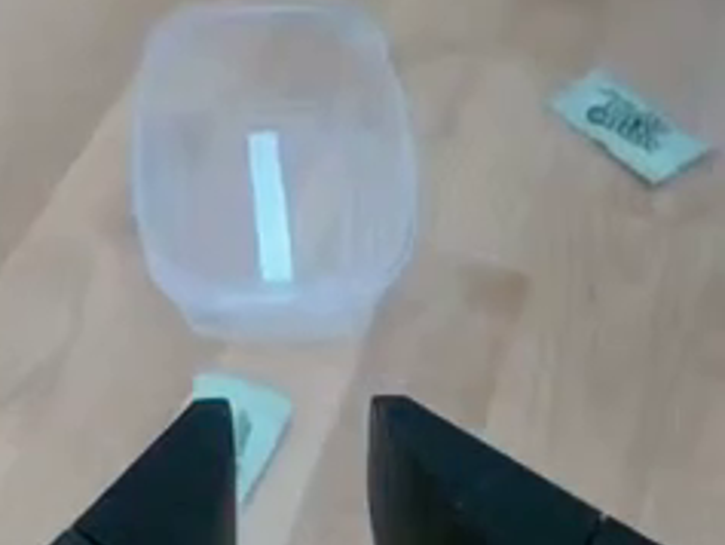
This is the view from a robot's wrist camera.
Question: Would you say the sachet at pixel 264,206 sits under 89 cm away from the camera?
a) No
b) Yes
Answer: b

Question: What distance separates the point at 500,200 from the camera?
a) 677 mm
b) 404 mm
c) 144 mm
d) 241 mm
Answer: b

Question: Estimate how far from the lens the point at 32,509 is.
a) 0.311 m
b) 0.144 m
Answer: a

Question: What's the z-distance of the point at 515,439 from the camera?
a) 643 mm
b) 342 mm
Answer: b

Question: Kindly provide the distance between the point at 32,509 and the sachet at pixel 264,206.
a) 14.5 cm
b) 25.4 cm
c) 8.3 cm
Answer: a

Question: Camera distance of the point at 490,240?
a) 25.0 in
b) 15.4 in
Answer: b

